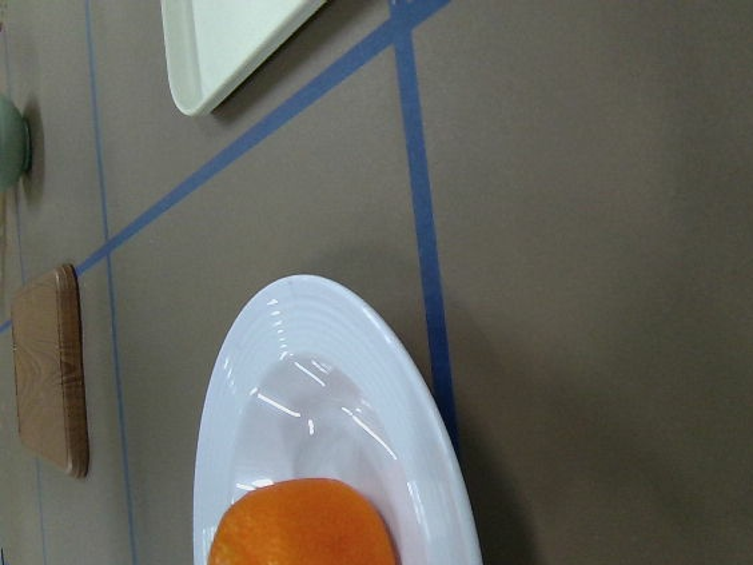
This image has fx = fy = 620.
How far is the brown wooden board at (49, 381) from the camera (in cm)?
66.6
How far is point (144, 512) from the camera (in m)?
0.49
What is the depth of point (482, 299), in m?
0.21
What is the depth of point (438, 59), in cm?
21.6
